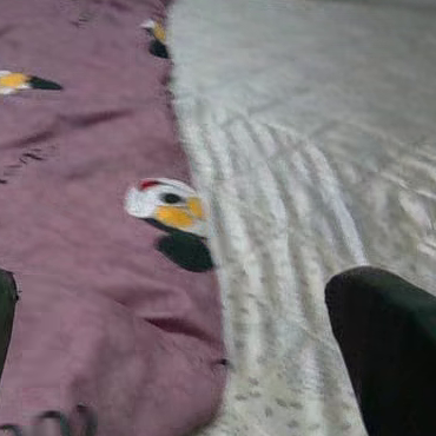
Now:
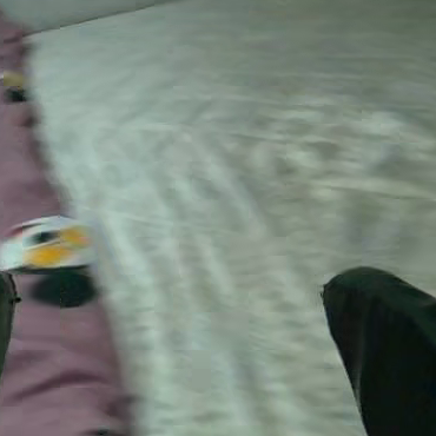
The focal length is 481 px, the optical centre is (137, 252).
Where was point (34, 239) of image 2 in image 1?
[163, 198]
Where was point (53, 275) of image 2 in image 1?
[175, 235]
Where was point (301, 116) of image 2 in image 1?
[423, 168]
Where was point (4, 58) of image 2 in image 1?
[146, 3]
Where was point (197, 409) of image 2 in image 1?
[279, 393]
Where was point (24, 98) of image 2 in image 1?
[166, 54]
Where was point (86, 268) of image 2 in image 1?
[204, 239]
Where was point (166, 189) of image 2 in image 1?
[283, 192]
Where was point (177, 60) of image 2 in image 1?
[314, 67]
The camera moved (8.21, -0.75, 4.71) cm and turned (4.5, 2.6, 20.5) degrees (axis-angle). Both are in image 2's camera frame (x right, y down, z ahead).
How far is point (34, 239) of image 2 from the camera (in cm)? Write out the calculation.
In image 1: (163, 198)
Lens distortion: small
Corrected for the turn = (163, 198) rotated by (-4.5, -2.6, -20.5) degrees = (128, 233)
Shift in x = 128 - 34 = 94 px
Pixels from centre = 128 - 137 = -9 px
Depth = (focal length * move right - pixels from centre * move ahead) / shift = (481 * 8.21 - (-9) * 4.71) / 94 = (3949.01 - (-42.39)) / 94 = 3991.4 / 94 = 42.5 cm
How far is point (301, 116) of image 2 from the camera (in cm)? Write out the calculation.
In image 1: (423, 168)
Lens distortion: small
Corrected for the turn = (423, 168) rotated by (-4.5, -2.6, -20.5) degrees = (351, 120)
Shift in x = 351 - 301 = 50 px
Pixels from centre = 351 - 137 = 214 px
Depth = (focal length * move right - pixels from centre * move ahead) / shift = (481 * 8.21 - 214 * 4.71) / 50 = (3949.01 - 1007.94) / 50 = 2941.07 / 50 = 58.8 cm
